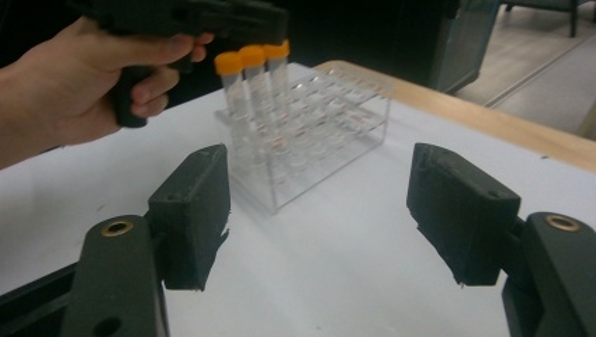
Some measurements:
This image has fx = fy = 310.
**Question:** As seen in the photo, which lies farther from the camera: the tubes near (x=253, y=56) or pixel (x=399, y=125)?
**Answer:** pixel (x=399, y=125)

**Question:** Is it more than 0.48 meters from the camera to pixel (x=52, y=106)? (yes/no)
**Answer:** no

